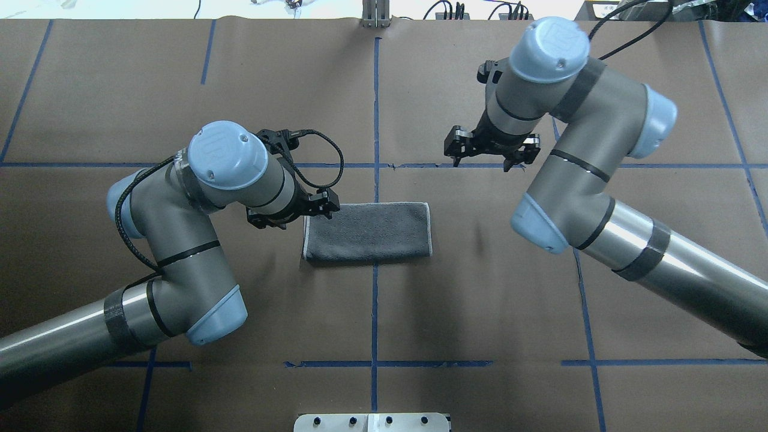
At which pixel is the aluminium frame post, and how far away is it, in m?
(375, 13), 0.991 m
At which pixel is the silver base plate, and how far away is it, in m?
(306, 422), 0.709 m
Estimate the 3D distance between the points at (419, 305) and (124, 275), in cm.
57.2
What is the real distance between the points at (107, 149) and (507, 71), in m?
0.841
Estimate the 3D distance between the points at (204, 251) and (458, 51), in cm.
77.8
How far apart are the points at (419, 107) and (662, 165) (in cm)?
53.7
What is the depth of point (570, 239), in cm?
50.0
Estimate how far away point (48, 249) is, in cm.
82.4
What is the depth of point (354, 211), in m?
0.850
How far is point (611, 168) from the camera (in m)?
0.482
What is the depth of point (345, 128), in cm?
93.3
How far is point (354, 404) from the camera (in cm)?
73.3
